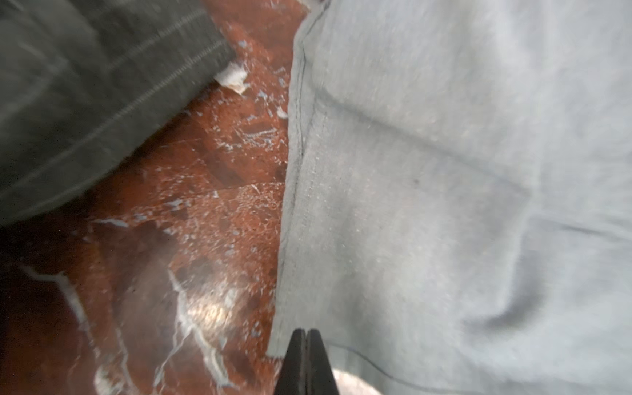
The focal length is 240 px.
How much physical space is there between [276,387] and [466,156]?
0.367 feet

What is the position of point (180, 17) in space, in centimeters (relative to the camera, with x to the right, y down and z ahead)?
(-5.0, -6.2, 9.0)

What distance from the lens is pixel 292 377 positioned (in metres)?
0.068

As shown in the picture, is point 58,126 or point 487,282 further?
point 487,282

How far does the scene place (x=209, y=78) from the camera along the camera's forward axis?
0.101 metres

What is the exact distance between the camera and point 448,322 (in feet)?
0.365

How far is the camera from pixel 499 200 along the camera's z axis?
0.112 metres

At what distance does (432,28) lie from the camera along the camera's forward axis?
11.2cm

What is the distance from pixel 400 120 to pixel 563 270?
0.097 metres

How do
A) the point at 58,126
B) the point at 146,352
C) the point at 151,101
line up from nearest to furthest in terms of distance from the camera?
the point at 58,126
the point at 151,101
the point at 146,352

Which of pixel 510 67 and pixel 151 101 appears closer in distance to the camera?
pixel 151 101

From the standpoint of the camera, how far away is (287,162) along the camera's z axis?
4.58 inches

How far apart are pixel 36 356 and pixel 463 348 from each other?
0.621 feet

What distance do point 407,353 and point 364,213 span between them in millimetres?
62

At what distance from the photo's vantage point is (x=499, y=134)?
0.110 metres

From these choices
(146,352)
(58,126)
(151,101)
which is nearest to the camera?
(58,126)

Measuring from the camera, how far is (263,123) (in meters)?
0.117

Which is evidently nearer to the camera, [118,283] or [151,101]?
[151,101]

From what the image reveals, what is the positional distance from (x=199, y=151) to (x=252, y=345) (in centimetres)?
8.8

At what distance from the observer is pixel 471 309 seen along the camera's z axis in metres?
0.111

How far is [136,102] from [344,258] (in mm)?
98

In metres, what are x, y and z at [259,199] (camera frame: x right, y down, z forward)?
(-0.027, 0.001, 0.115)

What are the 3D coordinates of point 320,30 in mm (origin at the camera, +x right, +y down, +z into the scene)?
(2, -73, 118)
